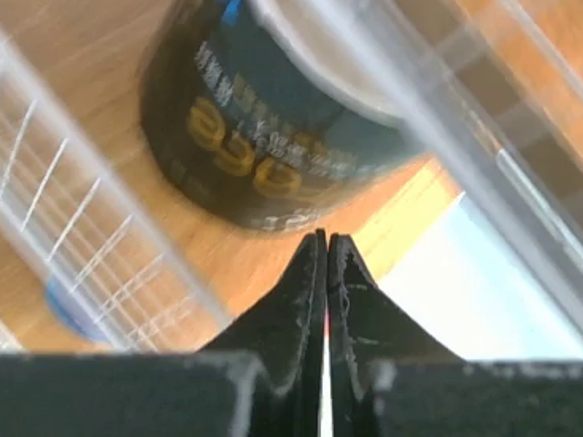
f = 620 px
Of pixel <458, 150> and pixel <53, 216>, the one in front from the camera's view is pixel <458, 150>.
Of pixel <377, 24> and pixel <80, 250>, the one in front from the camera's view is pixel <377, 24>.
Of pixel <496, 194> and pixel <200, 132>, the one in front from the camera's view is pixel <496, 194>.
Relative to the camera, pixel <181, 61> sits at a depth of 8 inches.
The direct distance between pixel <377, 24> and the dark roll at <256, 124> works out to 4 inches.
As far as I can tell, the dark roll at <256, 124> is 7 inches from the camera.
